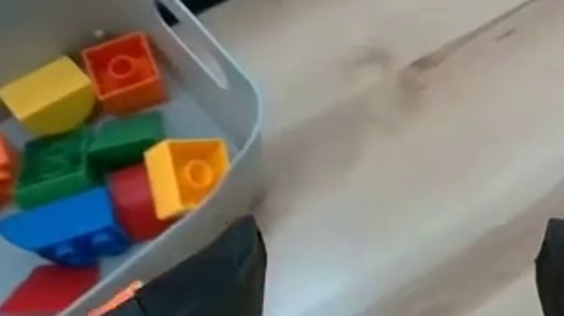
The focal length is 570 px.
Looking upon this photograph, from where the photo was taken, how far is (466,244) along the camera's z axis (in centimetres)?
28.1

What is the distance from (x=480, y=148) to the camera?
30.2cm

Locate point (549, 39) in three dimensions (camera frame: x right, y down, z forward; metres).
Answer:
(0.162, -0.072, 0.328)

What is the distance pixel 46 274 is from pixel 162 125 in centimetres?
9.1

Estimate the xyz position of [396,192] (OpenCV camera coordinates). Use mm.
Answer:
(61, 18, 295)

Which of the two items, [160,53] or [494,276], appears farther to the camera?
[160,53]

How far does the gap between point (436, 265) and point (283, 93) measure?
126 mm

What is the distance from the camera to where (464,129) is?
30.7cm

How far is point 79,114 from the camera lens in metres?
0.302

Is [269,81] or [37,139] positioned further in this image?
[269,81]

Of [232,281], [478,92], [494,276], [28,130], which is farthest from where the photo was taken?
[478,92]

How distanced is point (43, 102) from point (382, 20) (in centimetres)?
19.1

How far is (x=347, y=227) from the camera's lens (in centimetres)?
28.9

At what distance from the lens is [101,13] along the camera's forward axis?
29.8 centimetres

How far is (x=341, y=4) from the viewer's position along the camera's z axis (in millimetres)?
345

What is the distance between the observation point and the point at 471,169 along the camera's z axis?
0.297 m

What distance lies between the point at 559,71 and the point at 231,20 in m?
0.197
